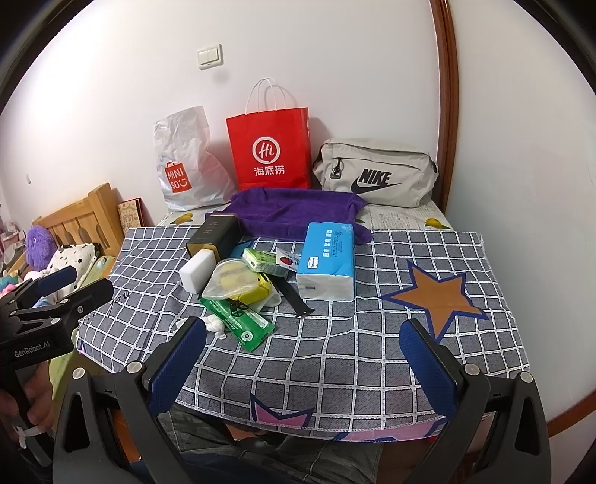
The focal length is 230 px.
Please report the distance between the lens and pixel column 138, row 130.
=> Roughly 66.6 cm.
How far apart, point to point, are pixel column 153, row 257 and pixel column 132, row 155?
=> Roughly 62.0 cm in a straight line.
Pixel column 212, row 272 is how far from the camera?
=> Its depth is about 42.1 cm.
